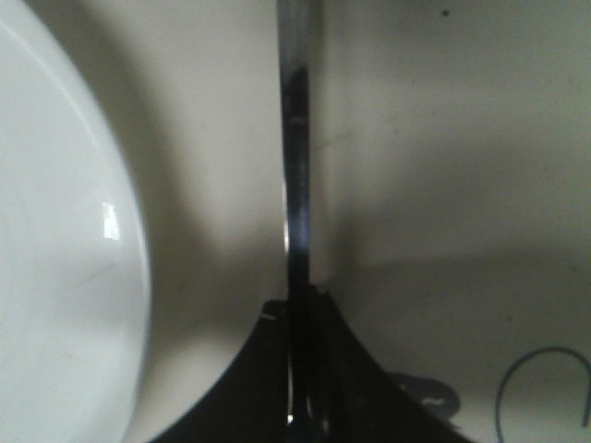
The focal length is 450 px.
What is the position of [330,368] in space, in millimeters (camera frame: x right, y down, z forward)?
(7, 28, 82)

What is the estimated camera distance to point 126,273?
5.03 inches

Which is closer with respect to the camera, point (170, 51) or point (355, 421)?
point (355, 421)

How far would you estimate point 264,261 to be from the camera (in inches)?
4.98

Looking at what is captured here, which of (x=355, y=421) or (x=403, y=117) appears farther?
(x=403, y=117)

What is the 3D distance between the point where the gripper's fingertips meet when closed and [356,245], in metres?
0.028

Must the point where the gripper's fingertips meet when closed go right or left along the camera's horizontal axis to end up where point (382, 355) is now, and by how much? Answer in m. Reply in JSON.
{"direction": "right", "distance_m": 0.023}

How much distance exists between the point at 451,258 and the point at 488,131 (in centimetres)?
3.4

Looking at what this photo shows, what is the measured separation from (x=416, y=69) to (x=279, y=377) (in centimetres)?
8.1

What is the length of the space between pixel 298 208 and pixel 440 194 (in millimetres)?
37

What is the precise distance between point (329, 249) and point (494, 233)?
4.3 centimetres

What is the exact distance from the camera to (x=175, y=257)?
0.128 metres

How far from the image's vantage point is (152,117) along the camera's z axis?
0.400 ft

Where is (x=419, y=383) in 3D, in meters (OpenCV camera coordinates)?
(0.036, 0.049, 0.130)

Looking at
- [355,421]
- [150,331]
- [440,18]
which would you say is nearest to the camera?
[355,421]

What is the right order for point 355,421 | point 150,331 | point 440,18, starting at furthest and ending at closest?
point 150,331 → point 440,18 → point 355,421

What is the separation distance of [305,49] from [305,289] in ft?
0.205

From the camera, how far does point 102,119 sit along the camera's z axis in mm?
121

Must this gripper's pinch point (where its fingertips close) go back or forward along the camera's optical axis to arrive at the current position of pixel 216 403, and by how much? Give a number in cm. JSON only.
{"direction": "back", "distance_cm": 4.5}

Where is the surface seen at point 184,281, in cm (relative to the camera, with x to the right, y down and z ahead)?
(-3.1, 2.0, 12.9)

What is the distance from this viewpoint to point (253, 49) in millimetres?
116

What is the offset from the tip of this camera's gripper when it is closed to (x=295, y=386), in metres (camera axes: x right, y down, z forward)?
(-0.002, 0.016, 0.008)

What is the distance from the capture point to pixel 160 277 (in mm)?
129

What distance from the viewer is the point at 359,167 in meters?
0.120

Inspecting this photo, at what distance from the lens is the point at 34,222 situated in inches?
4.99

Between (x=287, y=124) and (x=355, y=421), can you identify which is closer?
(x=355, y=421)

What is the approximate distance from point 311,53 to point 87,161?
65 mm
